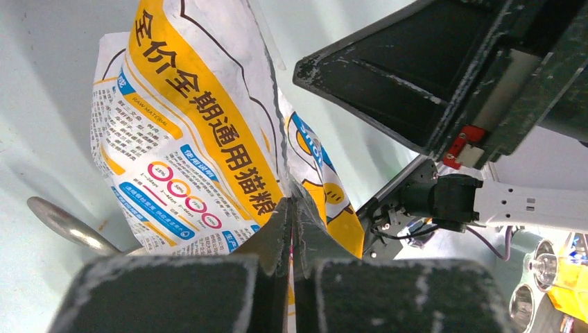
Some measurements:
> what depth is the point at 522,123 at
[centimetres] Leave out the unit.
10.3
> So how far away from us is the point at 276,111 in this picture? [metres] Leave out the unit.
0.152
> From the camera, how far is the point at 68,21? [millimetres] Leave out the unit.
317
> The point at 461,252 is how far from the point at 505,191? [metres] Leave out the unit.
0.319
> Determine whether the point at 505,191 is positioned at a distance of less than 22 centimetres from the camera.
nope
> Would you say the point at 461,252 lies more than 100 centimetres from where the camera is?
nope
